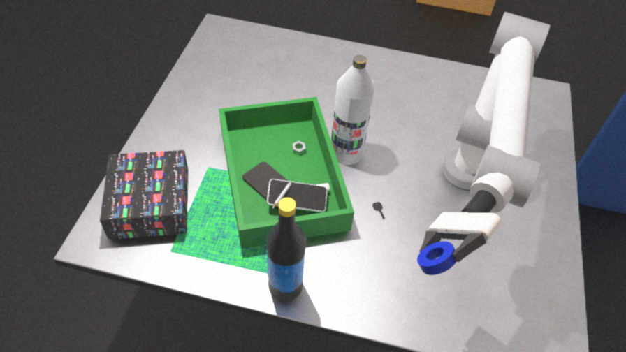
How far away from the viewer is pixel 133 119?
2.709 m

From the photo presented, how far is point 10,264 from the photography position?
219.1cm

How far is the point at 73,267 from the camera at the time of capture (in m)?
1.231

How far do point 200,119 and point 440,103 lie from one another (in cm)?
68.1

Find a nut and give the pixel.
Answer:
[298, 145]

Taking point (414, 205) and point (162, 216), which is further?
point (414, 205)

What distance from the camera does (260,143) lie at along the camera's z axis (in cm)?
145.6

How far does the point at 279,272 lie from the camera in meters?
1.088

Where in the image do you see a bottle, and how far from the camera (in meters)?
(286,253), 1.035 meters

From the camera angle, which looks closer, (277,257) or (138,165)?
(277,257)

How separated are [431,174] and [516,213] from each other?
22.7 centimetres

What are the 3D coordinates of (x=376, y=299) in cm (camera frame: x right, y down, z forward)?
(13.8, 26.8, 119.6)

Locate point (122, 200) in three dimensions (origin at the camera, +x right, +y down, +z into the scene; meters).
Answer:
(-0.424, 0.054, 1.233)

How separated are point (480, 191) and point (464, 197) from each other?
0.369m

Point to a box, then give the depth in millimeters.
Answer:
[145,195], 1244 millimeters

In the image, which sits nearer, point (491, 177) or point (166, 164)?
point (491, 177)

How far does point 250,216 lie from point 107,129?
1.624 meters

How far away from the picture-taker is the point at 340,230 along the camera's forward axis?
1.292 metres

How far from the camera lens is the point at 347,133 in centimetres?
133.8

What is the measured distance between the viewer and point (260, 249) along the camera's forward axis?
4.131 ft
